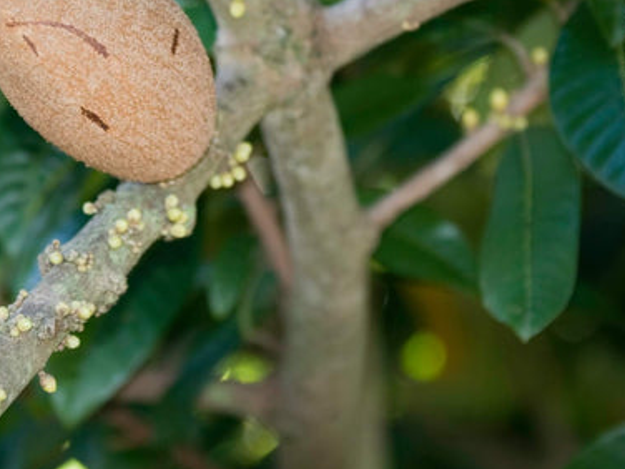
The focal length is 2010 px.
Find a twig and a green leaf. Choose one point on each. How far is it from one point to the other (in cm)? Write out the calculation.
Twig: at (459, 155), depth ≈ 103.3 cm
Green leaf: at (531, 233), depth ≈ 102.0 cm
Difference across the image ≈ 5.3 cm
Depth difference = 103.3 - 102.0 = 1.3 cm
Distance = sqrt(difference across the image^2 + depth difference^2) = sqrt(5.3^2 + 1.3^2) = 5.5 cm
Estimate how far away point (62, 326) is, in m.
0.742
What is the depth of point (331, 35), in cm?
86.9
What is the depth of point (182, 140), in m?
0.775
